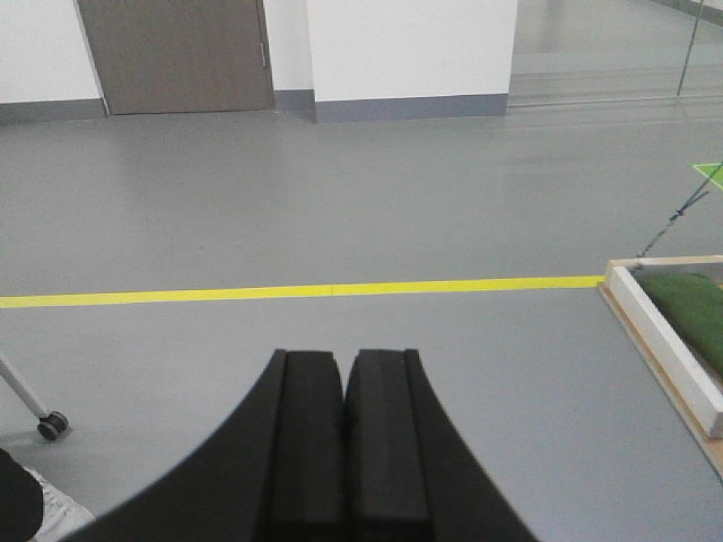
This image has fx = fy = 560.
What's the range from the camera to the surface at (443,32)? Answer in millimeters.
2574 mm
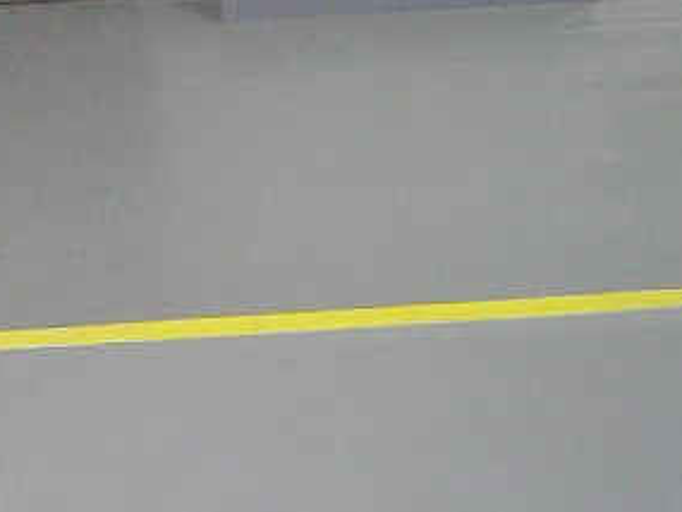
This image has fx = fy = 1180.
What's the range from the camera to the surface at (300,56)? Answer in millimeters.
2743 mm
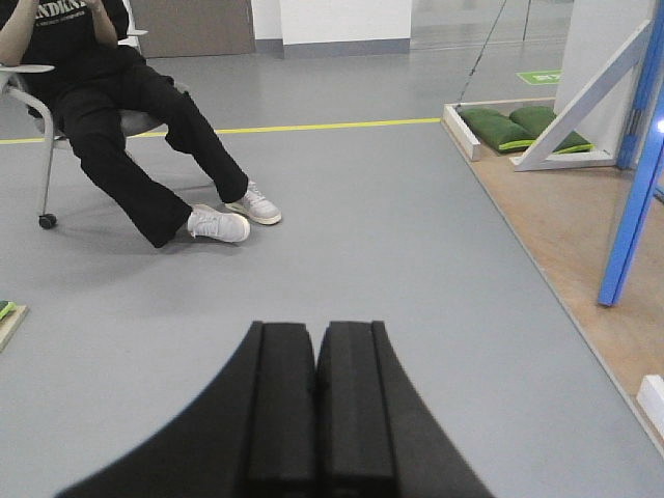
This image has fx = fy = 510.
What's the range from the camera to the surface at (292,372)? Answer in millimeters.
111 mm
